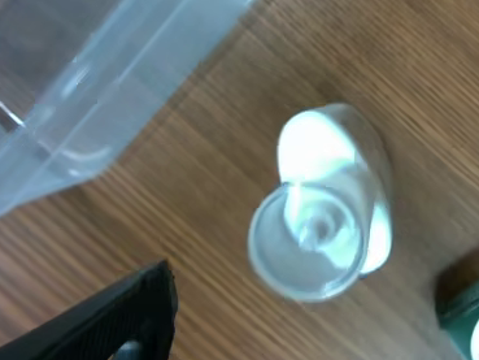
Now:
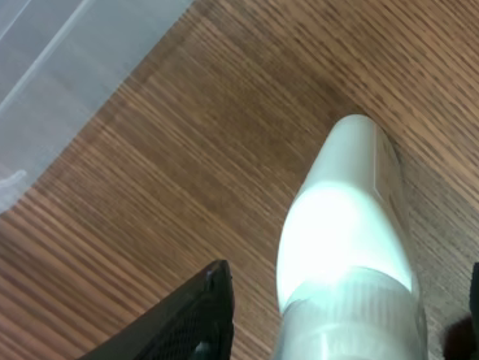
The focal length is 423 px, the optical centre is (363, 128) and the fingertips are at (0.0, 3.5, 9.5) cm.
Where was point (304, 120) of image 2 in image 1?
[318, 103]
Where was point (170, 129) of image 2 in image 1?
[219, 112]
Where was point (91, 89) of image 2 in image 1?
[163, 85]
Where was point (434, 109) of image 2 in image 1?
[416, 92]
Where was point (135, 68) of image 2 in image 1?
[196, 68]
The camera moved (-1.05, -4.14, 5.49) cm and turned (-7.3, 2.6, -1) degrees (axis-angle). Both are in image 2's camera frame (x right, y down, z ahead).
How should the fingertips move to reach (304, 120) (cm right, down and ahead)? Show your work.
Match in image 1: (318, 103)
Lens distortion: small
With the camera's turn undone = (318, 103) rotated by (7.3, -2.6, 1) degrees = (299, 47)
Shift in y = 47 - 120 = -73 px
Pixels from centre = 47 - 128 = -81 px
Depth = (focal length * move down - pixels from centre * move ahead) / shift = (423 * (-4.14) - (-81) * 5.49) / (-73) = (-1751.22 - (-444.69)) / (-73) = -1306.53 / (-73) = 17.9 cm
Right of the camera = (x - centre x) * depth / focal length = (304 - 363) * 17.9 / 423 = -2.5 cm
Down from the camera = (y - centre y) * depth / focal length = (120 - 128) * 17.9 / 423 = -0.3 cm
Offset = (right, down, depth) - fingertips = (-2.5, -0.3, 17.9) - (0.0, 3.5, 9.5) = (-2.5, -3.8, 8.4) cm
Is that point where the fingertips would close? no
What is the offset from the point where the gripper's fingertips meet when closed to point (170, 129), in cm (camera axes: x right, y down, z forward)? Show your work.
Match in image 1: (219, 112)
Lens distortion: small
With the camera's turn undone = (219, 112) rotated by (7.3, -2.6, 1) degrees = (196, 54)
Shift in y = 54 - 129 = -75 px
Pixels from centre = 54 - 128 = -74 px
Depth = (focal length * move down - pixels from centre * move ahead) / shift = (423 * (-4.14) - (-74) * 5.49) / (-75) = (-1751.22 - (-406.26)) / (-75) = -1344.96 / (-75) = 17.9 cm
Right of the camera = (x - centre x) * depth / focal length = (170 - 363) * 17.9 / 423 = -8.2 cm
Down from the camera = (y - centre y) * depth / focal length = (129 - 128) * 17.9 / 423 = 0.0 cm
Offset = (right, down, depth) - fingertips = (-8.2, 0.0, 17.9) - (0.0, 3.5, 9.5) = (-8.2, -3.5, 8.4) cm
Is that point where the fingertips would close? no
